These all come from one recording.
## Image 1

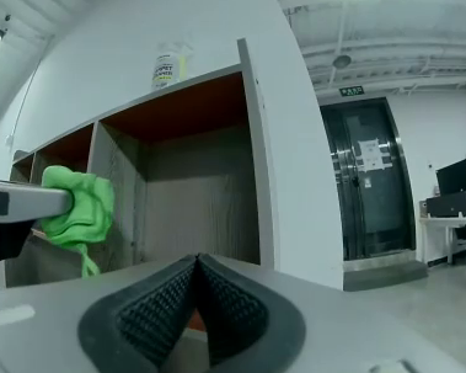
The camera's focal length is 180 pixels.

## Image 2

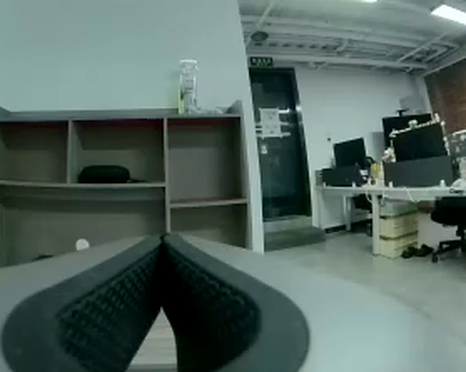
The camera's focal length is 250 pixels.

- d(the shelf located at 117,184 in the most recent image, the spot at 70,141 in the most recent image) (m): 0.206
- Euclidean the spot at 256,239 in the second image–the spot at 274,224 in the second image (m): 3.067
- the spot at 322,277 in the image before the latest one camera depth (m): 0.254
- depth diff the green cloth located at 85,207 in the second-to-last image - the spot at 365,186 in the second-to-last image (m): -2.432
